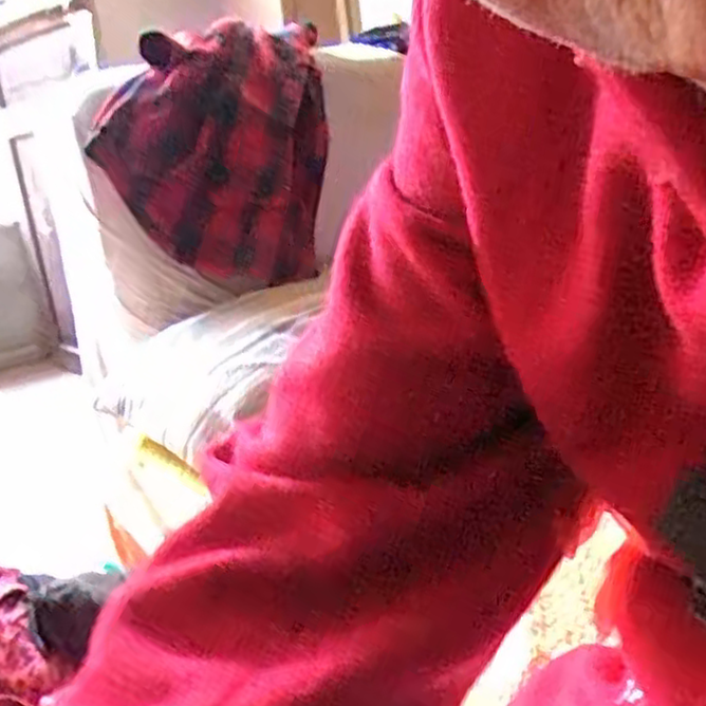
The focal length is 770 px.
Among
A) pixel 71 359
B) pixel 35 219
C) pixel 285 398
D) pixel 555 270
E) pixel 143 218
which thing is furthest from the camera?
pixel 71 359

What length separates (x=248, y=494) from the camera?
273 mm

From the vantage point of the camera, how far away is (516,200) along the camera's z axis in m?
0.235

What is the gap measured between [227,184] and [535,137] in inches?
32.31

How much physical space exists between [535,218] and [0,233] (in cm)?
253.0

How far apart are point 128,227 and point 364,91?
0.438 meters

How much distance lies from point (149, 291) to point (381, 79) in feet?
1.668

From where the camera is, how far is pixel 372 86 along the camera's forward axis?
1.188m

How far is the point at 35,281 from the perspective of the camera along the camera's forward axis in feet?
8.600

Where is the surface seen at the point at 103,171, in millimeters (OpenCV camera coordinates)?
(-304, -220, 937)

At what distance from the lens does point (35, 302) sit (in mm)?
2722

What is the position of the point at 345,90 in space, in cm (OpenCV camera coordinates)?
(-1.2, -39.3, 115.2)

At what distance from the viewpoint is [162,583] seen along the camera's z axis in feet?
0.850

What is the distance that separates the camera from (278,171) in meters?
1.030

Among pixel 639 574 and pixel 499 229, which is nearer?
pixel 499 229

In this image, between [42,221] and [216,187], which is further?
[42,221]

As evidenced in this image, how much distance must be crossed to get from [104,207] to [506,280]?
814 mm

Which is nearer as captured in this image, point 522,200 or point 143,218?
point 522,200

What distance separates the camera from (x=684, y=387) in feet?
0.742

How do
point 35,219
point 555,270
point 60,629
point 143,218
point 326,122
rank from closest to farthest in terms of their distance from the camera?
point 555,270 < point 60,629 < point 143,218 < point 326,122 < point 35,219

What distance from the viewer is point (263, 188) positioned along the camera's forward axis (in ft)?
3.368

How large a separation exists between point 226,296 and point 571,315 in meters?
0.834

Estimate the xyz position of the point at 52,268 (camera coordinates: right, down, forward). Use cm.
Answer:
(-106.8, -29.8, 273.9)
